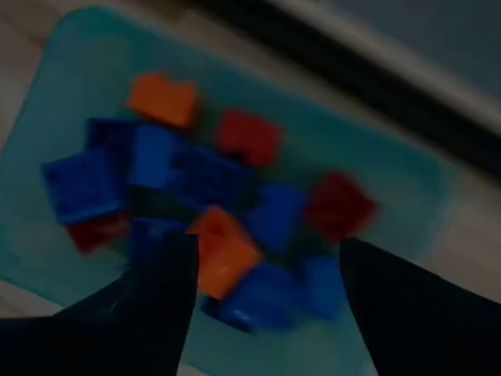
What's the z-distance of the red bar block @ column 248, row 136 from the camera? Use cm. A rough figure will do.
18
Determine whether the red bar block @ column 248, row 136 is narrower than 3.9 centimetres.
yes
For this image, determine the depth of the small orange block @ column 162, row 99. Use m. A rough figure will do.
0.18
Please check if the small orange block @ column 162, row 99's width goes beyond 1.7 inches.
no
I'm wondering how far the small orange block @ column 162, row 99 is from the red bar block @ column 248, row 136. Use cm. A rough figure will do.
5
